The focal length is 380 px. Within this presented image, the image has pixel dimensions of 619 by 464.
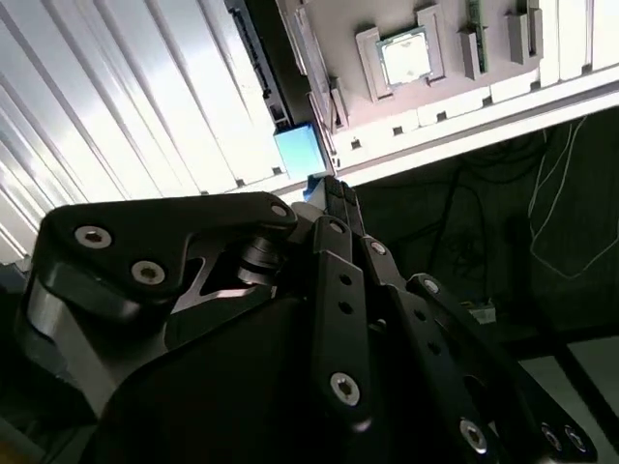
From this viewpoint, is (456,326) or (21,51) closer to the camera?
(456,326)

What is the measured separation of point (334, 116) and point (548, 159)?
1240 millimetres

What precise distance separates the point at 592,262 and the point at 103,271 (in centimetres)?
178.6

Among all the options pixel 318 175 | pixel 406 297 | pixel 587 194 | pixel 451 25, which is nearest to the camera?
pixel 406 297

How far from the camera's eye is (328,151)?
203mm

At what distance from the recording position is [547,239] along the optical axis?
1399 mm

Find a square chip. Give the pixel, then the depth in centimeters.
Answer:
(402, 54), 29.9 centimeters

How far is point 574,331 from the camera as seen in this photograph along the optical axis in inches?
64.37

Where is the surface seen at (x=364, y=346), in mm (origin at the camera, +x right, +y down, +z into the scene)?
(11, 23, 77)

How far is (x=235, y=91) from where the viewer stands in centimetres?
33.8

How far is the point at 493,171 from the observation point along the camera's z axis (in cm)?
126.4

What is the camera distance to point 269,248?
4.42 inches

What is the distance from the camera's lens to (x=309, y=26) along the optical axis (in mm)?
273

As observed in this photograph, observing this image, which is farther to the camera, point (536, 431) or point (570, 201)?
point (570, 201)

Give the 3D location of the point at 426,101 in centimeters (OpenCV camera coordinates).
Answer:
(10.1, -11.0, 32.7)

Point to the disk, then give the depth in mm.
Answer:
(299, 150), 197 mm

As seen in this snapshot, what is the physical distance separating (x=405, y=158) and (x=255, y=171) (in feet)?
0.477

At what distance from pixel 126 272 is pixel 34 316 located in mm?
25

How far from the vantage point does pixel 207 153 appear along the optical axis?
1.214 ft
